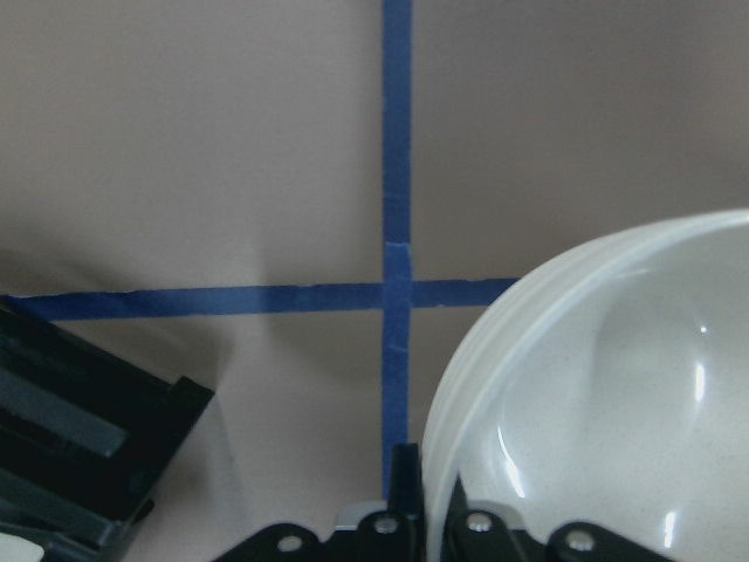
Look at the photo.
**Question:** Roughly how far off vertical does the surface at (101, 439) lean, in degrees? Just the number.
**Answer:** 57

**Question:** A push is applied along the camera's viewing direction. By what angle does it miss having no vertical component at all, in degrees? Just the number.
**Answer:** 80

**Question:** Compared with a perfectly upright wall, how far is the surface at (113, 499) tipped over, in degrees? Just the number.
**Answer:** 4

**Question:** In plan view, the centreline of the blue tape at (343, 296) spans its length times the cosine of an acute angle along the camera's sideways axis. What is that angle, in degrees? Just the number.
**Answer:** 1

